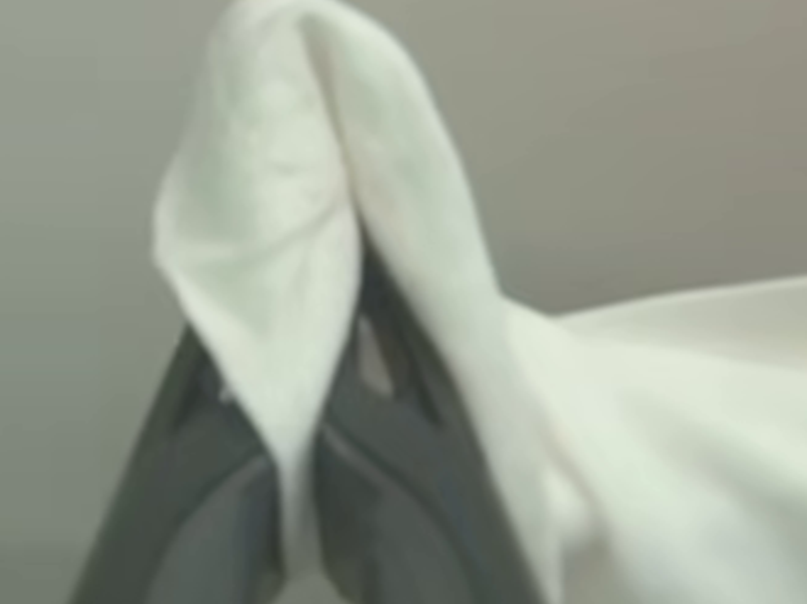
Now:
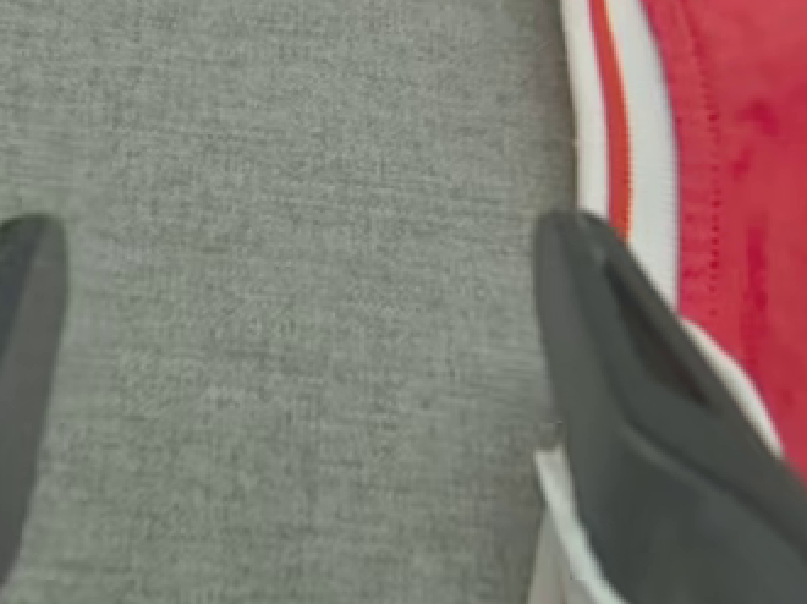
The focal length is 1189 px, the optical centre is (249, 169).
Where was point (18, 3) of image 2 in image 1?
out of view
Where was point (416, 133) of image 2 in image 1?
out of view
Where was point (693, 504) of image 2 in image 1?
on the gripper
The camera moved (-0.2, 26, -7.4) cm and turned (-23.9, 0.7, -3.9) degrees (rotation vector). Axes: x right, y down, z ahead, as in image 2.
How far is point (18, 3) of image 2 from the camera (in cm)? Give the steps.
Same point in image 1: out of view, so can't triangulate
Estimated depth ~ 18.5 cm
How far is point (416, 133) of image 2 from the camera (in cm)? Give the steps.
Same point in image 1: out of view, so can't triangulate
Estimated depth ~ 18.3 cm
